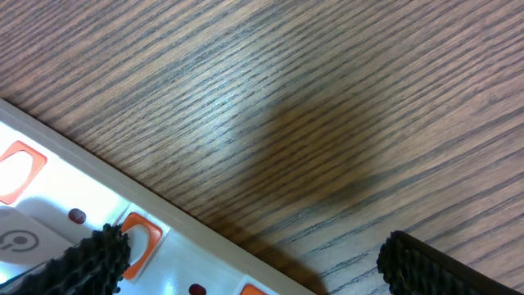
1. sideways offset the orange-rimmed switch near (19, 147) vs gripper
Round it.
left: 4 in
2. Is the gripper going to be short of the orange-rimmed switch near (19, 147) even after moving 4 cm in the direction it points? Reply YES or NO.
NO
